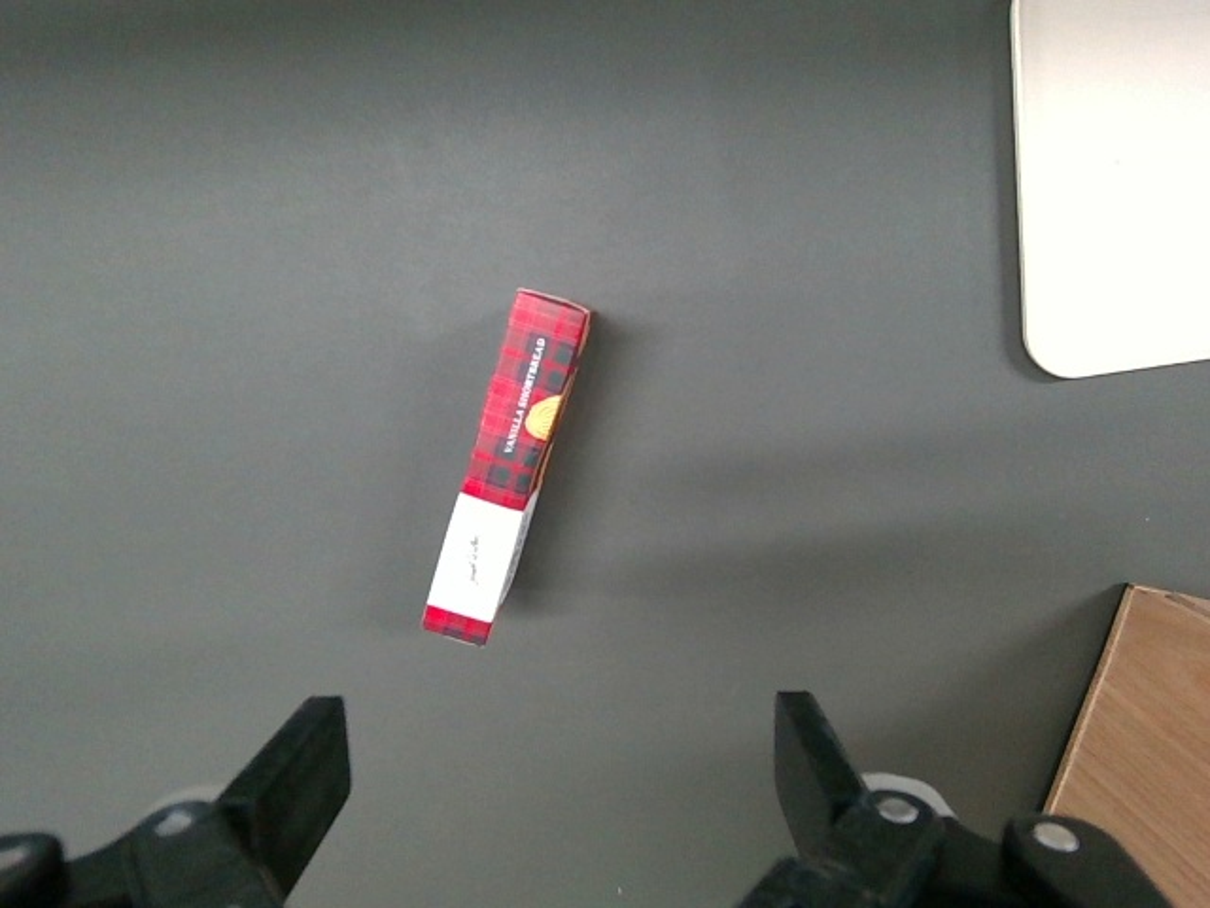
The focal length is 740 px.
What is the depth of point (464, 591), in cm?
43.3
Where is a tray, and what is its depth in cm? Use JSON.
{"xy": [1118, 192], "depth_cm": 47.5}
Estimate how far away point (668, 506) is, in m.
0.523
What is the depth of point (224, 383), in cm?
51.0
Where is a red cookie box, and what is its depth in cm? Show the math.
Position in the image: (505, 464)
Endpoints: (456, 640), (556, 297)
Apparent size = √((556 - 456)² + (640 - 297)²) = 357 px
Physical size ≈ 20.9 cm
Distance from the camera = focal length × physical size / apparent size = 740 × 20.9 / 357 = 43.3 cm
